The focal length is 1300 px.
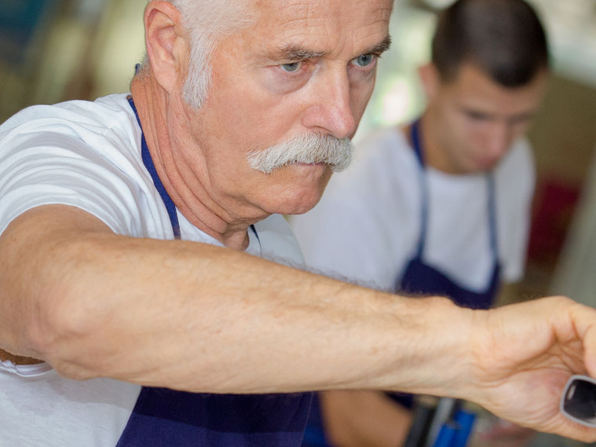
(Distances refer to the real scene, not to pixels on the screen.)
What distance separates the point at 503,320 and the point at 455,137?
1530 millimetres

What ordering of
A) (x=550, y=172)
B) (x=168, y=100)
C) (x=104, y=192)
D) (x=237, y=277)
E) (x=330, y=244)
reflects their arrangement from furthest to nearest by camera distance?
1. (x=550, y=172)
2. (x=330, y=244)
3. (x=168, y=100)
4. (x=104, y=192)
5. (x=237, y=277)

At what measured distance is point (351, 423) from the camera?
6.96ft

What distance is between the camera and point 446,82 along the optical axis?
2.29 m

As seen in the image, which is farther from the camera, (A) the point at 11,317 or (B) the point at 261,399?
(B) the point at 261,399

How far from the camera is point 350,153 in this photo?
111 cm

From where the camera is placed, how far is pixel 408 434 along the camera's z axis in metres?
1.79

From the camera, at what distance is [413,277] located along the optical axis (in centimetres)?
229

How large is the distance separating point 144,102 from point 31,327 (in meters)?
0.38

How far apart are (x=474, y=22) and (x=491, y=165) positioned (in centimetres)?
26

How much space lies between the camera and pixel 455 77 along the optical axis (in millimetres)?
2272

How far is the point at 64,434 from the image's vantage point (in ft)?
3.40

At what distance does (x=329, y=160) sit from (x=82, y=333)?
0.38 m

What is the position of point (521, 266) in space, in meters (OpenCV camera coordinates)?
(0.44, 0.09, 2.61)

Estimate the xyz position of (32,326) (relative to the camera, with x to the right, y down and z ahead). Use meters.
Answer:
(-0.17, 0.06, 0.80)

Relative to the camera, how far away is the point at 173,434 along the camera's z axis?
1.08 metres

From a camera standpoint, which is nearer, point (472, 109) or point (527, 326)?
point (527, 326)

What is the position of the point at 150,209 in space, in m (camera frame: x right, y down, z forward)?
(-0.12, -0.01, 1.05)

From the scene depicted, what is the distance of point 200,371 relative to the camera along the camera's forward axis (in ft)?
2.52

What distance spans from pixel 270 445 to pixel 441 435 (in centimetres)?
64

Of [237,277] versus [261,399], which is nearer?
[237,277]

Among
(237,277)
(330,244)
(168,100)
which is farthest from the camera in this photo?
(330,244)

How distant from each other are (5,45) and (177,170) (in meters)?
13.0
